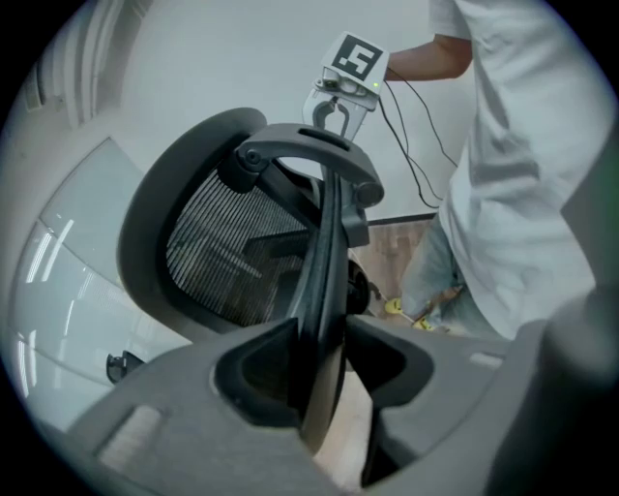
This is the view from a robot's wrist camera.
The spot at (x=382, y=233) is farther from the camera than the spot at (x=398, y=318) by 38 centimeters.
Measured point to point, the spot at (x=398, y=318) and the spot at (x=405, y=235) are 65 centimeters apart.
The spot at (x=373, y=232) and the spot at (x=382, y=233) sit about 8 centimeters from each other.
Looking through the camera, the spot at (x=382, y=253) is about 110 centimeters away.
The range from the camera to the spot at (x=412, y=251) is 100 centimeters.
The depth of the spot at (x=405, y=235) is 109 centimeters.
From where the picture was taken, the spot at (x=395, y=316) is about 82 centimeters away.
